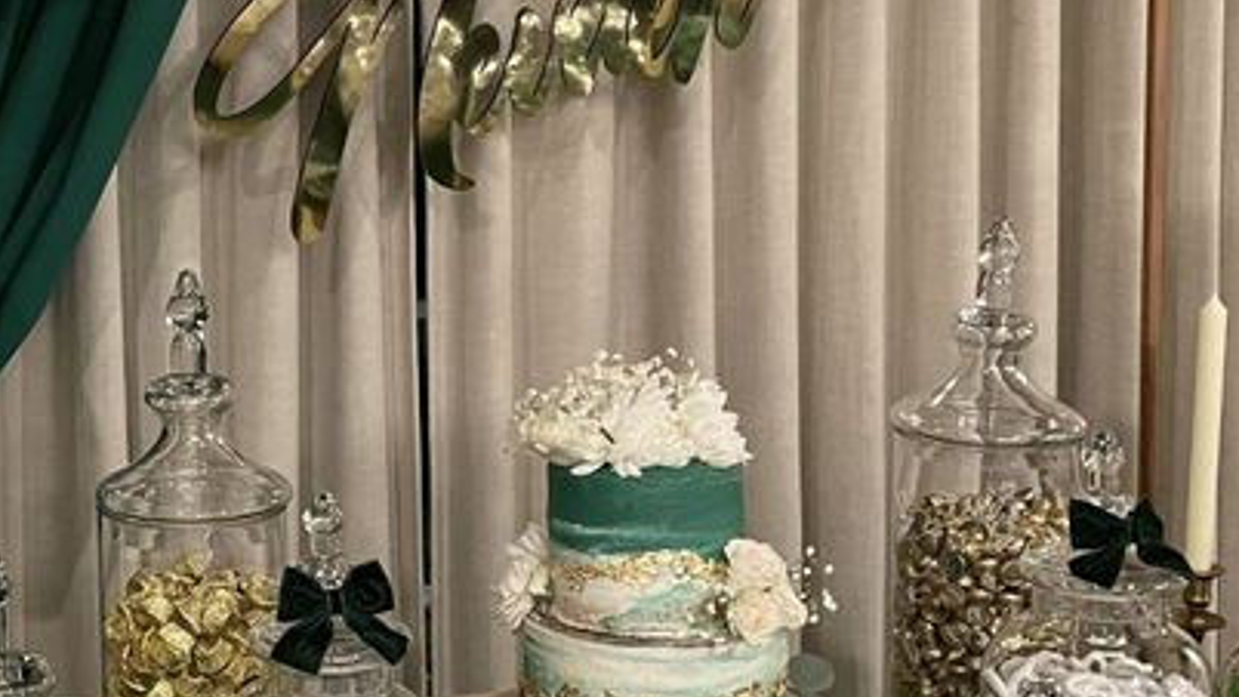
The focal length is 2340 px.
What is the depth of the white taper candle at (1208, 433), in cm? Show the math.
Endpoints: (1211, 295), (1199, 575)
Physical size ~ 22.0 cm
Apparent size = sqrt((1211 - 1199)**2 + (575 - 295)**2) = 280 px
Distance from the camera = focal length * physical size / apparent size = 2340 * 22.0 / 280 = 183.9 cm
